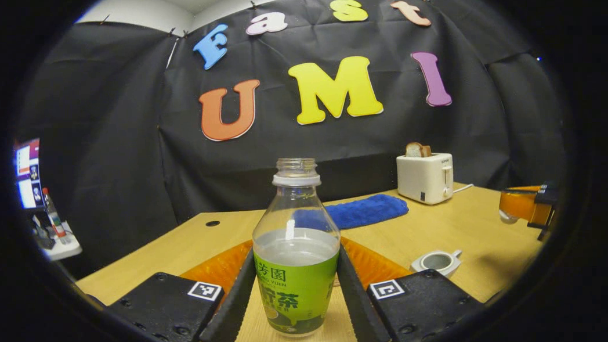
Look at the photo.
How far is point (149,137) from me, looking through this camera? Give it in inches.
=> Looks like 24 inches.
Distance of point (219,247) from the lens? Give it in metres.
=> Roughly 0.37 metres from the viewpoint.
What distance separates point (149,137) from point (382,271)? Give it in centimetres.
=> Estimated: 93 centimetres.
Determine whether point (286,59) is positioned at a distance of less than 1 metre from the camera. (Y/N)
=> Y
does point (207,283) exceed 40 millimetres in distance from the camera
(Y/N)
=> Y
